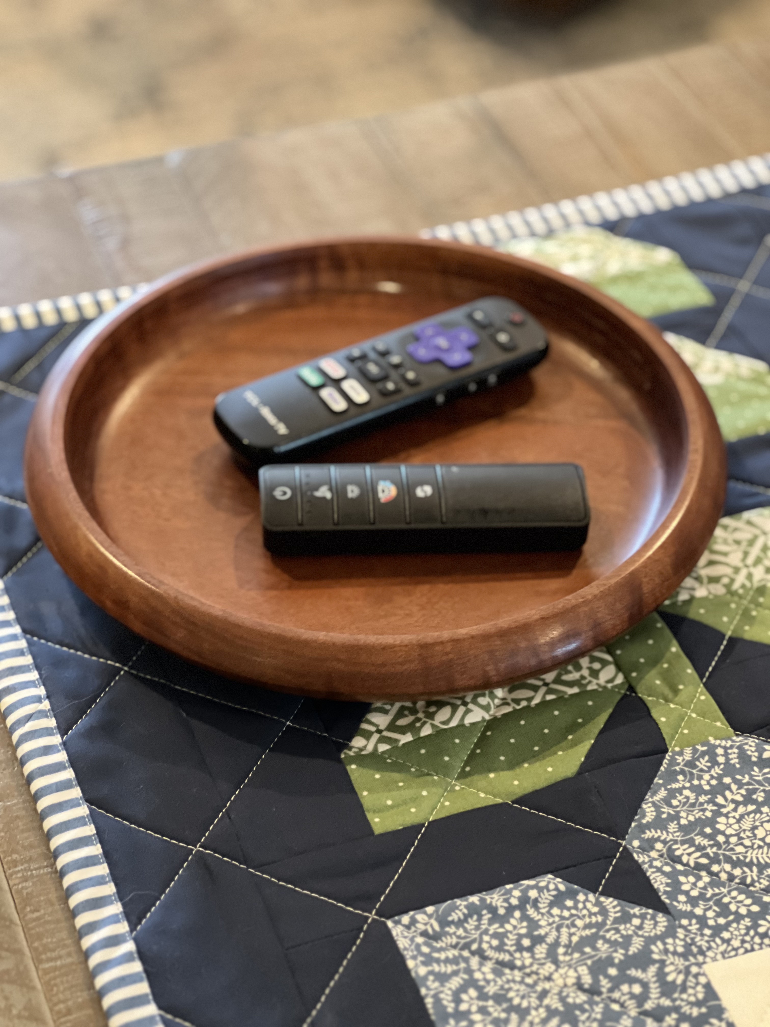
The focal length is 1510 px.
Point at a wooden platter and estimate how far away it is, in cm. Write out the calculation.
Location: (375, 608)
Opposite edges: (26, 464), (724, 485)
Size in the image = √((724 - 26)² + (485 - 464)²) = 698 px
Actual size ≈ 29.1 cm
Distance from the camera = focal length · actual size / size in the image = 1510 · 29.1 / 698 = 63.0 cm
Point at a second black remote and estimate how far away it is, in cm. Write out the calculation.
Location: (380, 382)
Opposite edges: (223, 434), (540, 327)
Size in the image = √((540 - 223)² + (434 - 327)²) = 335 px
Actual size ≈ 14.4 cm
Distance from the camera = focal length · actual size / size in the image = 1510 · 14.4 / 335 = 64.9 cm
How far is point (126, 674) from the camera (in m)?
0.602
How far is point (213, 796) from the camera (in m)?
0.572
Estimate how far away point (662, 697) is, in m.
0.603
